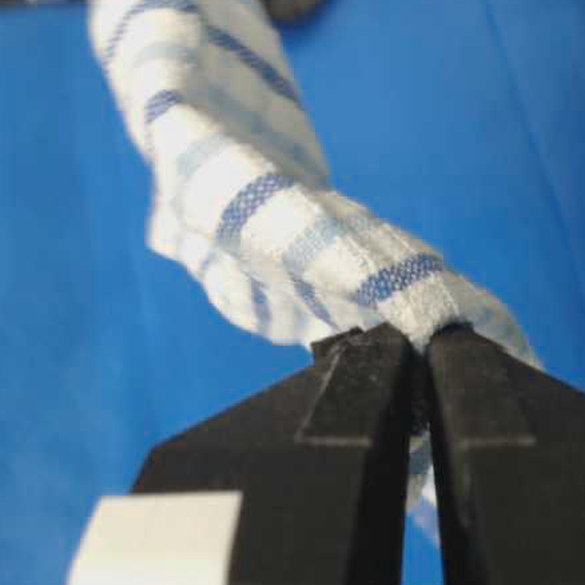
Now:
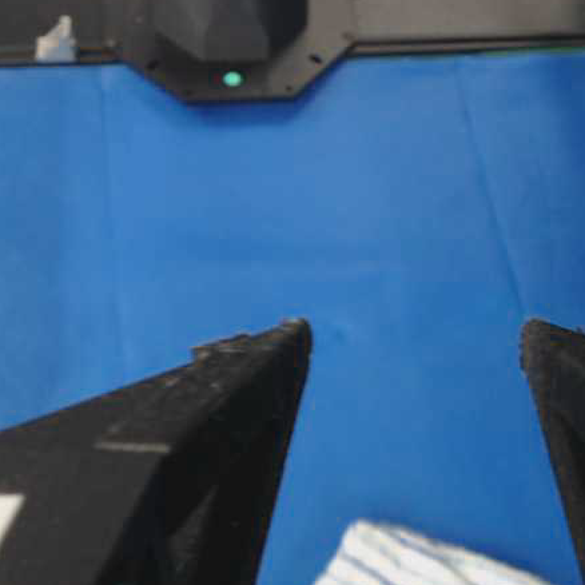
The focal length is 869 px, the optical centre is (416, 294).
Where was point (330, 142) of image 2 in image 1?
[346, 65]
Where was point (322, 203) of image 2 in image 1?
[340, 131]
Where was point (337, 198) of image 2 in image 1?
[356, 125]
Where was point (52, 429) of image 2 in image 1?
on the gripper
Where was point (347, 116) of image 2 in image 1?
[363, 37]
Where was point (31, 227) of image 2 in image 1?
[28, 174]
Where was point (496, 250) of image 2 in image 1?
[533, 172]
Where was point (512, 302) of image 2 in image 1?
[553, 227]
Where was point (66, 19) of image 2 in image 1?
out of view
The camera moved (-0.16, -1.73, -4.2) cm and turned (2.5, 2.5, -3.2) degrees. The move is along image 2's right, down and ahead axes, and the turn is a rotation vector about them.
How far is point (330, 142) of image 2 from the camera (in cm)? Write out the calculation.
Match in image 1: (346, 65)
Lens distortion: small
With the camera's turn undone = (346, 65) rotated by (-2.5, -2.5, 3.2) degrees = (320, 100)
Parallax in y = 100 - 142 = -42 px
Pixels from centre = 100 - 294 = -194 px
Depth = (focal length × move down - pixels from centre × move ahead) / parallax = (869 × (-1.73) - (-194) × (-4.2)) / (-42) = (-1503.37 - 814.8) / (-42) = -2318.17 / (-42) = 55.2 cm
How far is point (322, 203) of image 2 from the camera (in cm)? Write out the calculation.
Match in image 1: (340, 131)
Lens distortion: small
With the camera's turn undone = (340, 131) rotated by (-2.5, -2.5, 3.2) degrees = (310, 164)
Parallax in y = 164 - 203 = -39 px
Pixels from centre = 164 - 294 = -130 px
Depth = (focal length × move down - pixels from centre × move ahead) / parallax = (869 × (-1.73) - (-130) × (-4.2)) / (-39) = (-1503.37 - 546) / (-39) = -2049.37 / (-39) = 52.5 cm
